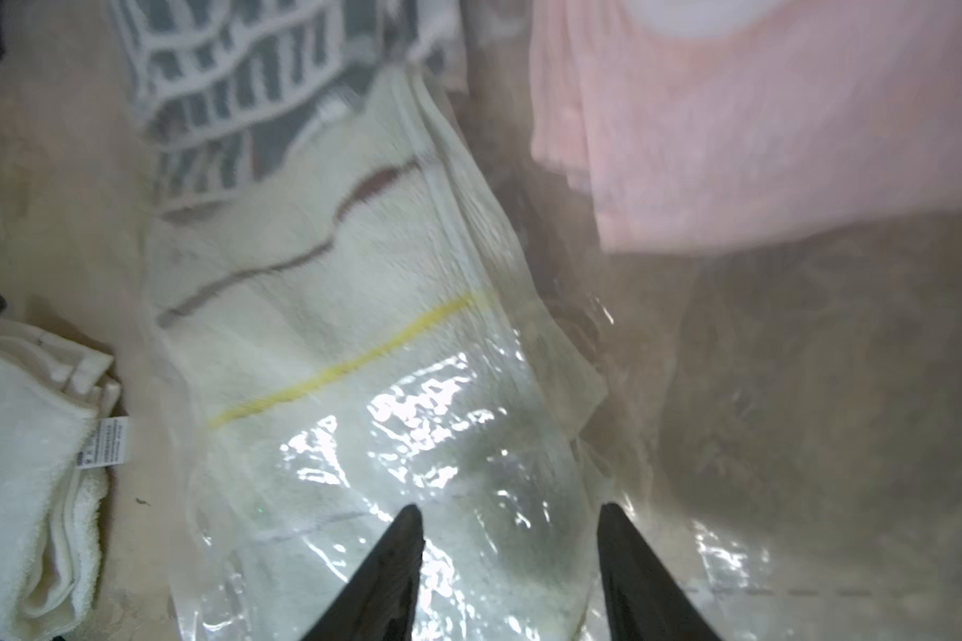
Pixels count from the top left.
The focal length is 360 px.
[request] Suppose a robot must pull the care label at pixel (106,448), not push it, so it ends up further off-centre in the image. Which side of the care label at pixel (106,448) should the gripper hold, left or right?
[reply] Left
[request] Gripper's trailing side when heading for the care label at pixel (106,448), camera view: right or left?
[reply] Right
